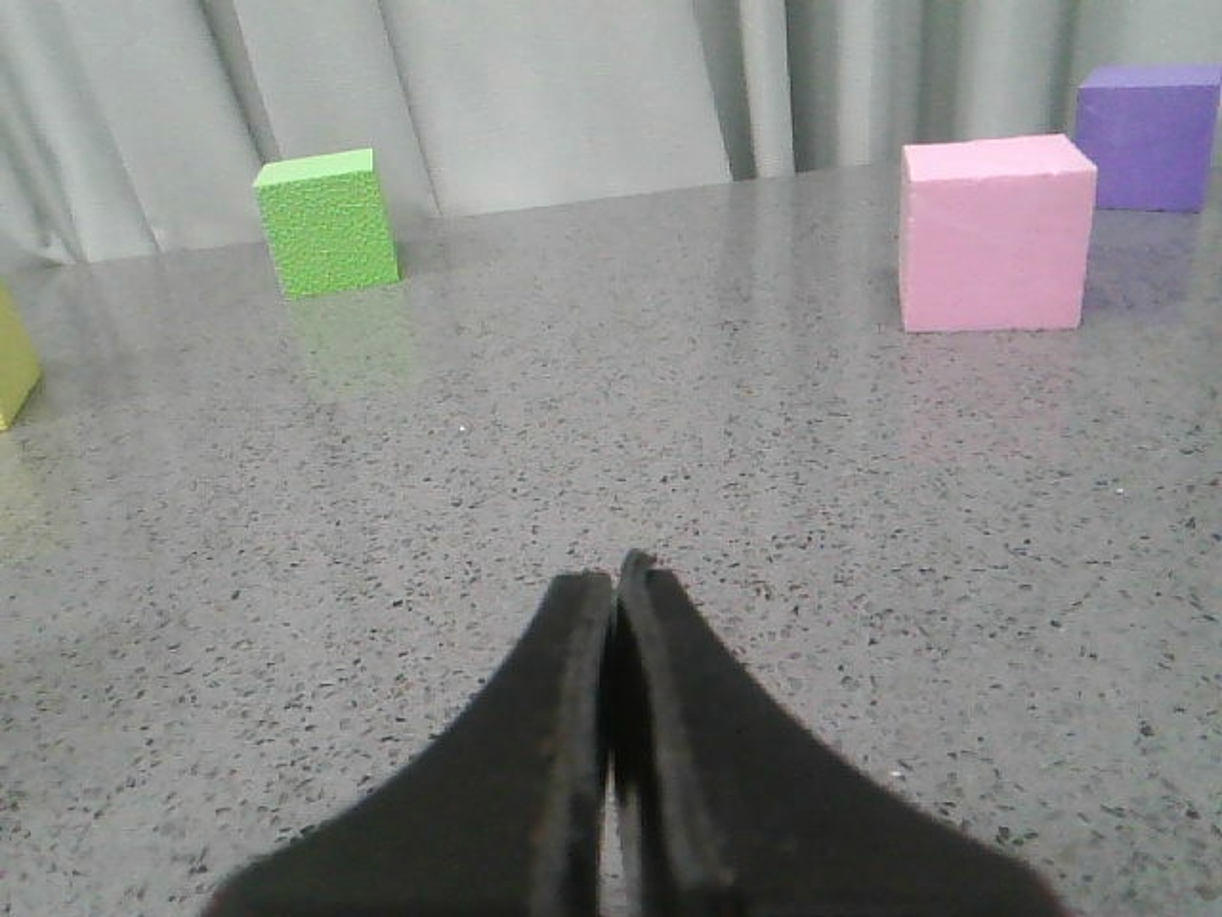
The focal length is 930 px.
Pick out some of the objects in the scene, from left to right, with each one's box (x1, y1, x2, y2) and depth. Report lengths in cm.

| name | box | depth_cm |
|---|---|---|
| yellow block | [0, 285, 40, 430] | 41.4 |
| green block | [252, 149, 399, 298] | 48.5 |
| pink block | [899, 134, 1098, 331] | 34.5 |
| purple block | [1075, 65, 1222, 212] | 45.4 |

